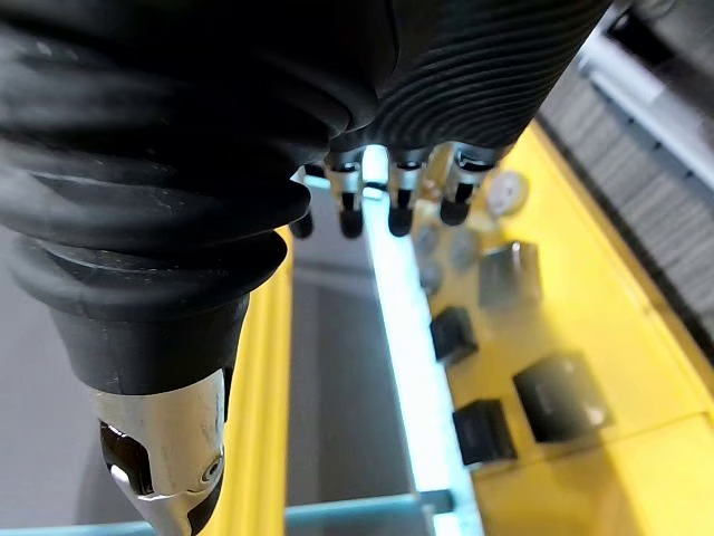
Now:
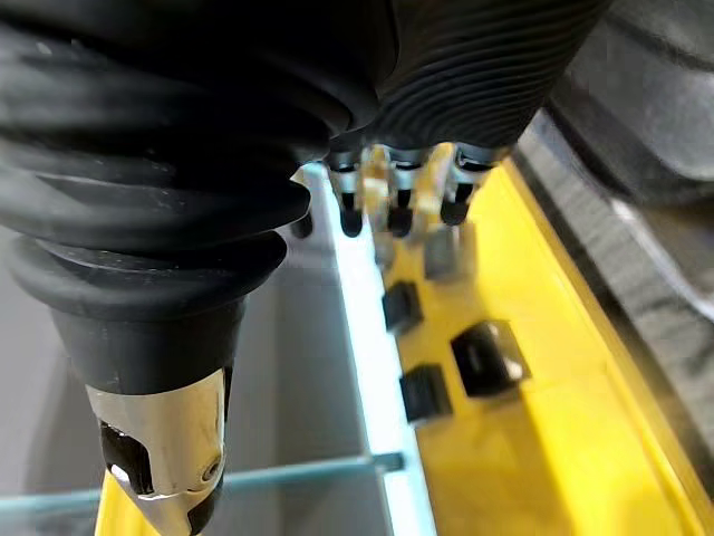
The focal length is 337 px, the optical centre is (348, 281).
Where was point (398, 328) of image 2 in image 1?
[449, 359]
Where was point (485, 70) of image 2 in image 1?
on the gripper
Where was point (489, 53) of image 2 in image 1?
on the gripper
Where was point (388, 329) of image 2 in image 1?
[438, 359]
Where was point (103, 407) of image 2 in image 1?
on the gripper
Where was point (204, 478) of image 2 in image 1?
on the gripper
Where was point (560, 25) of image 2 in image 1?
on the gripper
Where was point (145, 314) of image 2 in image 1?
on the gripper
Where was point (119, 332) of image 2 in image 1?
on the gripper
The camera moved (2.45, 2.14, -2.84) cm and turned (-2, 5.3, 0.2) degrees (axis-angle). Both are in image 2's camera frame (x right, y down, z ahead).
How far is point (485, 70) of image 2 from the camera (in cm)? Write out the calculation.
In image 1: it moves with the camera, so can't triangulate
Estimated depth: about 7.4 cm
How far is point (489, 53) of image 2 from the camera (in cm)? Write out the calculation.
In image 1: it moves with the camera, so can't triangulate
Estimated depth: about 6.9 cm
